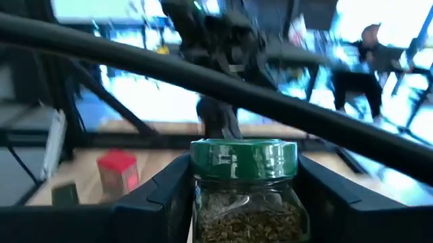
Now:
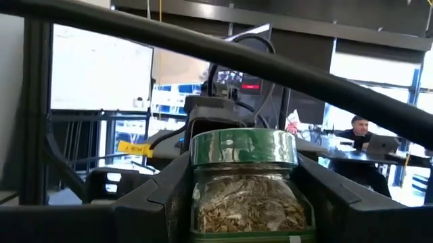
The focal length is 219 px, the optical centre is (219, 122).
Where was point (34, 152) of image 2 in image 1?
[56, 64]
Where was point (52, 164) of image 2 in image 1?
[74, 75]
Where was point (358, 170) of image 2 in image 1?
[358, 81]
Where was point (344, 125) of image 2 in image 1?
[353, 37]
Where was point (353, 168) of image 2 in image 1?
[353, 79]
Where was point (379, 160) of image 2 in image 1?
[380, 70]
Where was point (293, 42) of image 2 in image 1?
out of view
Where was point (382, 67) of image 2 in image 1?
out of view
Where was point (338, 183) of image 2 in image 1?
on the gripper
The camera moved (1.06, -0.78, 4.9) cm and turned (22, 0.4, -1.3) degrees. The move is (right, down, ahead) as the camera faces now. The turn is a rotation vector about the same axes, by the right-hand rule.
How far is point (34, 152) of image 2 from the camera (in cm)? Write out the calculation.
Same point in image 1: (56, 64)
Lens distortion: small
With the camera's turn undone = (56, 64) rotated by (-22, -0.4, 1.3) degrees = (59, 146)
Parallax in x = 59 - 34 = 25 px
Pixels from centre = 59 - 219 = -160 px
Depth = (focal length * move right - pixels from centre * move ahead) / parallax = (219 * 1.06 - (-160) * 4.9) / 25 = (232.14 - (-784)) / 25 = 1016.14 / 25 = 40.6 cm
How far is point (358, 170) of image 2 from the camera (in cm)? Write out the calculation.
Same point in image 1: (358, 81)
Lens distortion: small
With the camera's turn undone = (358, 81) rotated by (-22, -0.4, 1.3) degrees = (357, 169)
Parallax in x = 357 - 358 = -1 px, too small to triangulate
Estimated depth ≈ 245.8 cm
